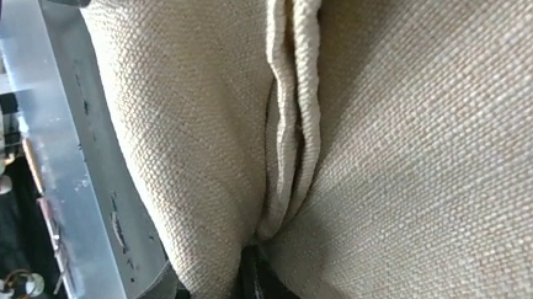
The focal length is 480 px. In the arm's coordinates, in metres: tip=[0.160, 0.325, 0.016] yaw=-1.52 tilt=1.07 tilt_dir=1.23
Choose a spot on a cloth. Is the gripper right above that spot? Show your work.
Cloth: pixel (361, 89)
Spot straight below the gripper: (241, 251)
Error right in the picture ~ 0.042 m
Error up in the picture ~ 0.065 m
Picture right, in the arm's axes = (cos(yaw), sin(yaw)) = (cos(-1.52), sin(-1.52)) = (0.051, -0.999)
Picture up, in the arm's axes = (-sin(yaw), cos(yaw)) = (0.999, 0.051)
Move = error right * picture right + error up * picture up = 0.042 * (0.051, -0.999) + 0.065 * (0.999, 0.051) = (0.067, -0.039) m
New position = tip + move = (0.160, 0.325) + (0.067, -0.039) = (0.227, 0.286) m
Distance to move = sqrt(0.067**2 + (-0.039)**2) = 0.078 m
Lined up (within 0.02 m)? 0.078 >= 0.02, so no
